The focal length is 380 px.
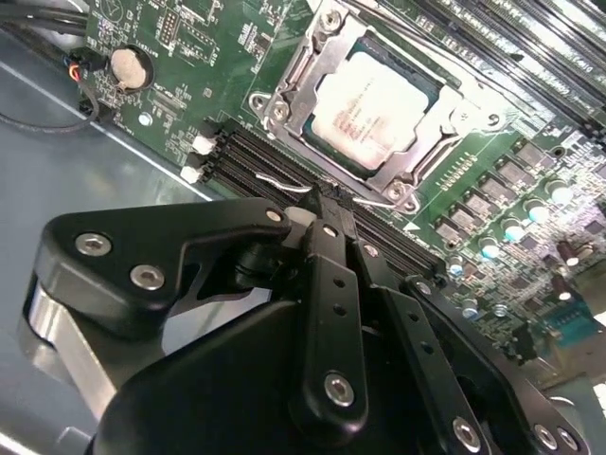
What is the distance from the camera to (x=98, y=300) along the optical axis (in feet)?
0.21

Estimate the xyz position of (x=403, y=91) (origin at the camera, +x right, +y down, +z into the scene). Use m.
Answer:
(0.044, -0.057, 0.160)

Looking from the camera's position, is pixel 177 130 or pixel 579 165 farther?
pixel 177 130

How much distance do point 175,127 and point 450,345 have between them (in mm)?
177

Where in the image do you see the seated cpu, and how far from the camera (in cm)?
(374, 103), 16.6 cm

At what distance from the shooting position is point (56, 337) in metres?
0.07

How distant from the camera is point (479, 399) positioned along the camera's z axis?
0.300ft

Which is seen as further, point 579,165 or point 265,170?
point 265,170

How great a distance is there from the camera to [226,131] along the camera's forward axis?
18.9 centimetres

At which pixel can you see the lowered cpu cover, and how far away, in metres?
[305,66], 0.167 metres

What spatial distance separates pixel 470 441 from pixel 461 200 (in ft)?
0.46

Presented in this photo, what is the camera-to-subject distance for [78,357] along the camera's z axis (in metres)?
0.07

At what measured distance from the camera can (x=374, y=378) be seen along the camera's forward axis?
0.255 ft

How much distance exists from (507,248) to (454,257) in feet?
0.09

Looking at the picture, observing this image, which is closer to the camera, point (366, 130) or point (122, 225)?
point (122, 225)

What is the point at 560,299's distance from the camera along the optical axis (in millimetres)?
201

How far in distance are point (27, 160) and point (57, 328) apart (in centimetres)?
14.5

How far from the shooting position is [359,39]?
155mm

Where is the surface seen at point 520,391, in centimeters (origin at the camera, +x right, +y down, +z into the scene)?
(5.1, 3.9, 8.7)
